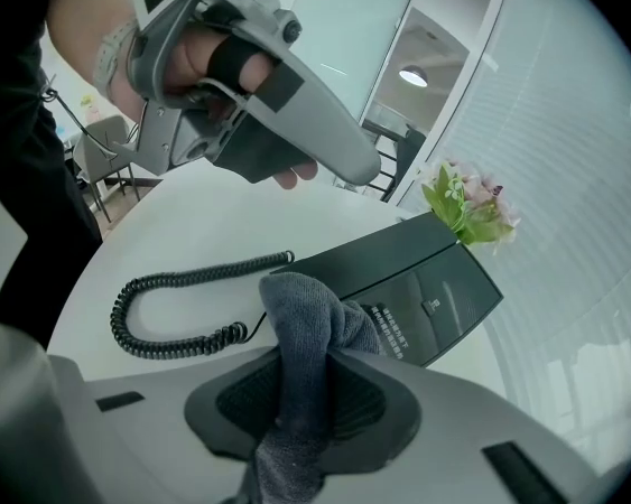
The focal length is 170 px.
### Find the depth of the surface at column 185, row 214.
Approximately 18.0cm

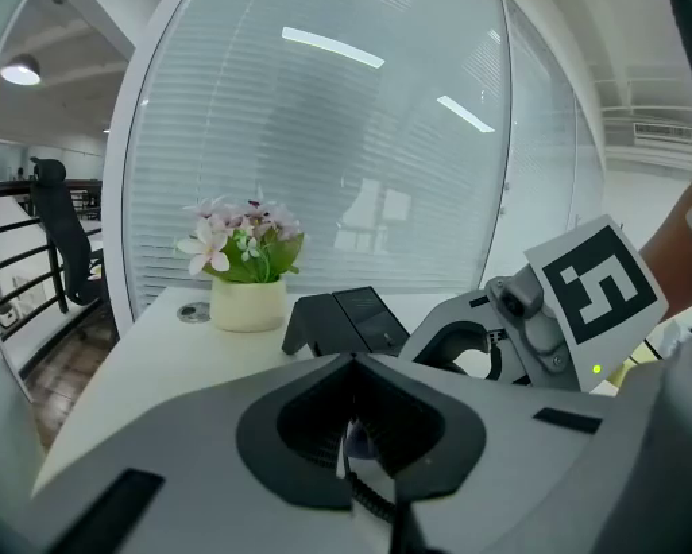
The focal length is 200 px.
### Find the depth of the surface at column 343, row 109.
Approximately 36.0cm

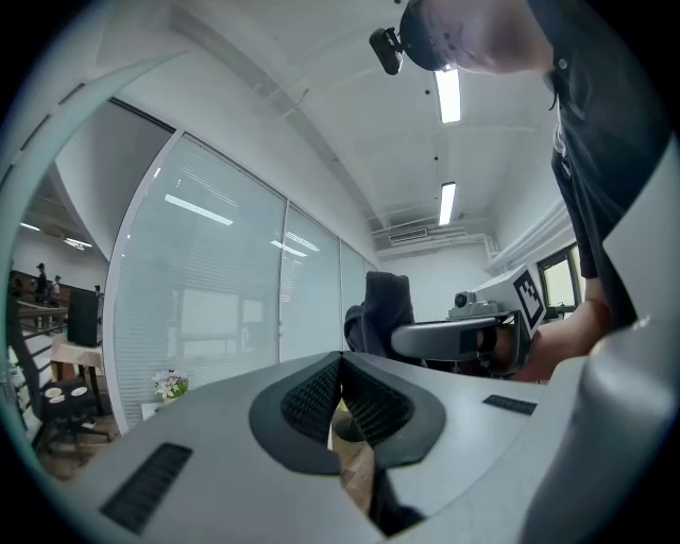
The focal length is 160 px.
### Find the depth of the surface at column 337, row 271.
Approximately 214.4cm

